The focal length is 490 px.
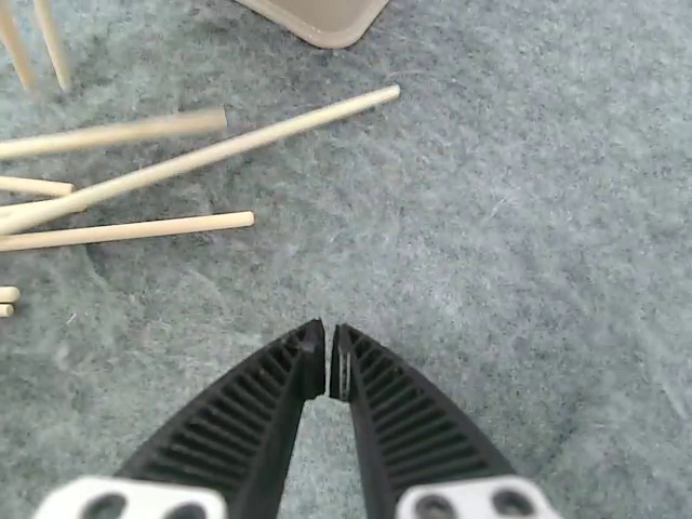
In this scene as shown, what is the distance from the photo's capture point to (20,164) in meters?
0.20

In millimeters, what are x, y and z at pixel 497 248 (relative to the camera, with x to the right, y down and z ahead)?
(64, -3, 201)

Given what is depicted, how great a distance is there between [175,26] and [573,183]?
18.9 cm

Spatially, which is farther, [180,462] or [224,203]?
[224,203]

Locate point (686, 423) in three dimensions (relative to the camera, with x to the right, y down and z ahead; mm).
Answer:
(132, 64, 187)

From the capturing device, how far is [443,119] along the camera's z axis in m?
0.22

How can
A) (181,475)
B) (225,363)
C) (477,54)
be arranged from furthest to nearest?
(477,54) → (225,363) → (181,475)

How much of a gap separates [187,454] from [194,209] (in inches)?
4.99

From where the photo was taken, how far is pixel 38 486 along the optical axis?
0.527ft

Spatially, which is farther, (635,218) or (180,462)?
(635,218)

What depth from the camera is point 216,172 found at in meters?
0.20

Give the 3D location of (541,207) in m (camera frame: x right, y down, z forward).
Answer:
(0.085, -0.021, 0.209)

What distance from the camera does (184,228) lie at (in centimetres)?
19.0

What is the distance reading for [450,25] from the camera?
0.771 feet

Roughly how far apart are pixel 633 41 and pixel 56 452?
0.30 metres

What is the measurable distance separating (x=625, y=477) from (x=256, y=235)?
0.16 meters

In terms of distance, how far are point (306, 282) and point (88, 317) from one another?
0.263ft

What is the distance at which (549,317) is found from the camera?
0.638 ft

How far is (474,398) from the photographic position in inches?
7.20

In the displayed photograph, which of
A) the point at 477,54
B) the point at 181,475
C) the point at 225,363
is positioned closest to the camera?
the point at 181,475

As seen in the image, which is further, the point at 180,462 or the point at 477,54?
the point at 477,54

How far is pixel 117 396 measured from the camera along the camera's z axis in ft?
0.56

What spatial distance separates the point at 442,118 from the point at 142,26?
0.459 ft
